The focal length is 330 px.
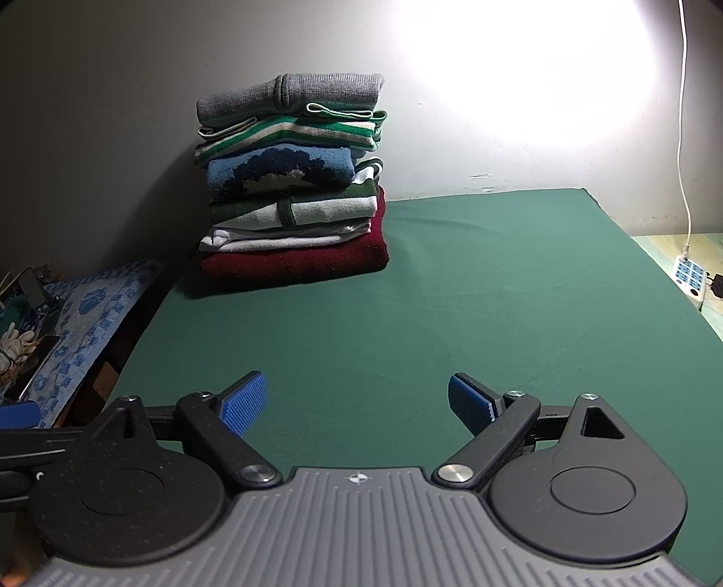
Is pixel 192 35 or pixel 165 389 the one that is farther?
pixel 192 35

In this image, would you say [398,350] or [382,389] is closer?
[382,389]

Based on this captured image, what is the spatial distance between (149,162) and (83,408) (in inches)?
19.23

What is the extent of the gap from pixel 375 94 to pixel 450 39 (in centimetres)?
25.8

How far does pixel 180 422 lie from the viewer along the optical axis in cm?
7.7

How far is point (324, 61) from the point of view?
469 millimetres

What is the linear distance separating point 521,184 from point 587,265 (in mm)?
279

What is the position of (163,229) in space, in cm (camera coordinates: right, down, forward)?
(-42.4, -13.8, 63.1)

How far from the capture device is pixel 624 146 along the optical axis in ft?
1.764

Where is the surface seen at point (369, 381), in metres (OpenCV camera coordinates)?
(0.010, 0.082, 0.306)

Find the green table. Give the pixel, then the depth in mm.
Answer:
(452, 307), 372 mm

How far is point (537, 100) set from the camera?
0.504m

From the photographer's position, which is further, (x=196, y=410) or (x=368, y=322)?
(x=368, y=322)

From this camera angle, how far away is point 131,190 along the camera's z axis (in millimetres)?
572

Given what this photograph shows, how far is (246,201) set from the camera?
406mm

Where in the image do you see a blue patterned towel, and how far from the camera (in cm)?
(91, 316), 47.5 cm

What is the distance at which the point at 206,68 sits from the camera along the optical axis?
1.491 feet

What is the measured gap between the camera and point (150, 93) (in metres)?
0.463

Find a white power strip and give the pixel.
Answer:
(689,275)

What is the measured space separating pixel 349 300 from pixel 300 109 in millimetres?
246
